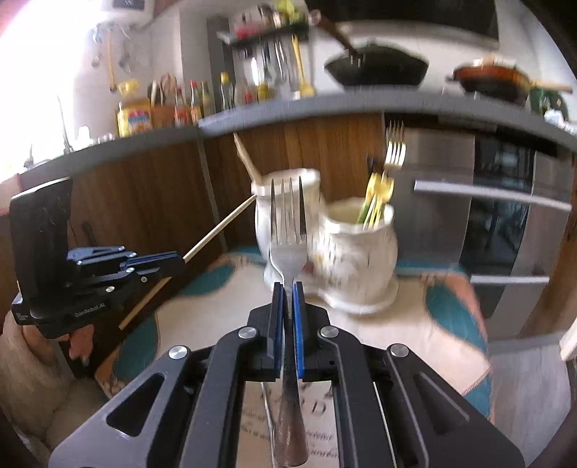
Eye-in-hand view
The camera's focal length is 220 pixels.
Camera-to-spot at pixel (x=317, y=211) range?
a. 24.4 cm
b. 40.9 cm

a. 24.4 cm

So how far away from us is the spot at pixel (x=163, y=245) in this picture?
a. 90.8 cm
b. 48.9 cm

b. 48.9 cm

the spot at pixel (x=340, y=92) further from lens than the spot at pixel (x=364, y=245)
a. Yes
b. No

a. Yes

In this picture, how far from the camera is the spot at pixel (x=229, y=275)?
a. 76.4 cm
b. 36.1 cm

b. 36.1 cm

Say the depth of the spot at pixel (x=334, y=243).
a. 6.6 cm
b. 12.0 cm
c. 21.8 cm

c. 21.8 cm

